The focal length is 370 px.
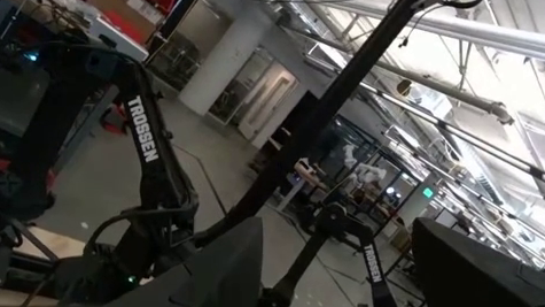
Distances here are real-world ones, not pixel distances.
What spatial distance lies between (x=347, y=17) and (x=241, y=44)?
66.82 inches

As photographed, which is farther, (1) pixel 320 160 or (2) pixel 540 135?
(1) pixel 320 160

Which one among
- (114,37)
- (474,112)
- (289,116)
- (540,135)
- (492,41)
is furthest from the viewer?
(289,116)

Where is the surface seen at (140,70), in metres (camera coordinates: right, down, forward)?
(-0.186, -0.117, 0.552)

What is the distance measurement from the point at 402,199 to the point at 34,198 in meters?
5.286

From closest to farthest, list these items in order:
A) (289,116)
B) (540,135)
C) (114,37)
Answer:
(114,37) → (540,135) → (289,116)

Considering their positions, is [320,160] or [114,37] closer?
[114,37]

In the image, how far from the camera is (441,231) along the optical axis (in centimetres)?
8.7

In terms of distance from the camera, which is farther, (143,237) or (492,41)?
(492,41)

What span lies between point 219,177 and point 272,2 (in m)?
2.901

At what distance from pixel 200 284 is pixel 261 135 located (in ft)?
19.990

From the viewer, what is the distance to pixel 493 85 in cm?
402.7

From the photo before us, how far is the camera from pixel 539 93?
3.525 meters

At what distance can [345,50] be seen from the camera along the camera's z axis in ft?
18.550

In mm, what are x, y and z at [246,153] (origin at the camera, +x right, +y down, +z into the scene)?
(-424, 7, 6294)

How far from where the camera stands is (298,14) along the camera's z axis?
578.7 centimetres

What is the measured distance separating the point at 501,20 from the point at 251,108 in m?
3.829

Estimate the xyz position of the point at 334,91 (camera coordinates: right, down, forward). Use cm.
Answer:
(12.5, -12.3, 73.9)

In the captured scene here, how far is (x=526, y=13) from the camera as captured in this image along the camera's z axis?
295.1cm

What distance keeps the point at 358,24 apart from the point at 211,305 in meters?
5.712

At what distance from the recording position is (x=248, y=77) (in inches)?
243.46

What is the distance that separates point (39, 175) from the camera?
58.6cm

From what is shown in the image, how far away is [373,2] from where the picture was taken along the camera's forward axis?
14.657 ft
